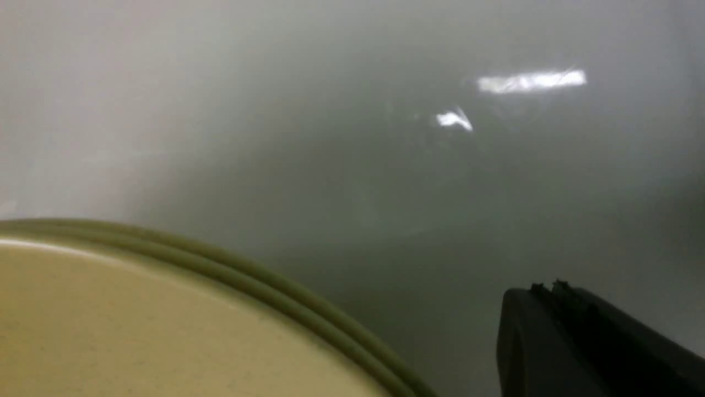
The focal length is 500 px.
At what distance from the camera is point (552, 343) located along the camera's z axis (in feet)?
0.309

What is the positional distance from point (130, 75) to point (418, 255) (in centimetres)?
12.7

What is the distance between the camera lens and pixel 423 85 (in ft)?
0.577

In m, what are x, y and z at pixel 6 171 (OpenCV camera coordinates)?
(-0.137, -0.013, 0.196)

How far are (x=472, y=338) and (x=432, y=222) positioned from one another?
4.4 cm

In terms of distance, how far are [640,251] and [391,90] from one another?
10.1cm

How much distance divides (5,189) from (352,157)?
5.46 inches

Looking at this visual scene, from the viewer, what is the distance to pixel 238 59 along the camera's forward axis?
18.3 centimetres

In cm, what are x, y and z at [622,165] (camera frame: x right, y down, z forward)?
(9.0, -1.3, 16.9)

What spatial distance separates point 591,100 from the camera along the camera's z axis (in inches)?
6.66

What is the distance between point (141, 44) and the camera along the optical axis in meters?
0.187

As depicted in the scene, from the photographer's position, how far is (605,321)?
0.101m

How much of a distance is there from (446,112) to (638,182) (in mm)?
68

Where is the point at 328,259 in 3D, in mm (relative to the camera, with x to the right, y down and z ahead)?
(-10, 20, 184)

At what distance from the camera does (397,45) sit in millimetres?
176

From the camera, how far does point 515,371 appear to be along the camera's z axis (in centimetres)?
10.3

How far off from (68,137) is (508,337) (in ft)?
0.573

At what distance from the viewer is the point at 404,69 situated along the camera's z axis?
6.94 inches
